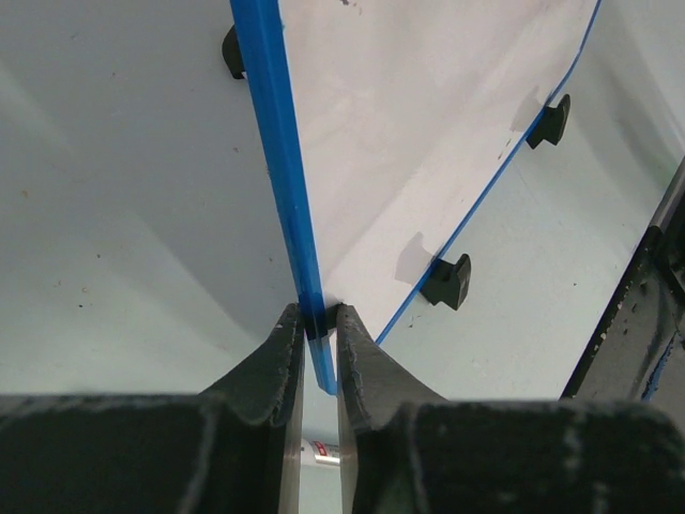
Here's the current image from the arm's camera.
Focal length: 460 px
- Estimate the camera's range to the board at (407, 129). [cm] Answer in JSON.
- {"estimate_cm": 14.0}
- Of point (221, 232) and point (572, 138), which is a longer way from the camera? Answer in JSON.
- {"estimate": "point (572, 138)"}
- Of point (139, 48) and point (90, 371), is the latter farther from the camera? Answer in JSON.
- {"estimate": false}
